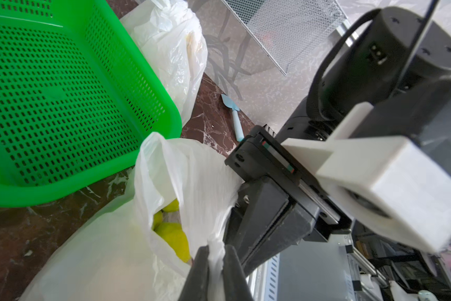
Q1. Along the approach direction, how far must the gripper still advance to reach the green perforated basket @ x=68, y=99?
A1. 25.8 cm

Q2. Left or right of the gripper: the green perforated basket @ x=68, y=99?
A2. left

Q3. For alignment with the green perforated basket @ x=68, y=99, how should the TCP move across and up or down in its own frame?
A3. left 26.2 cm; up 3.1 cm

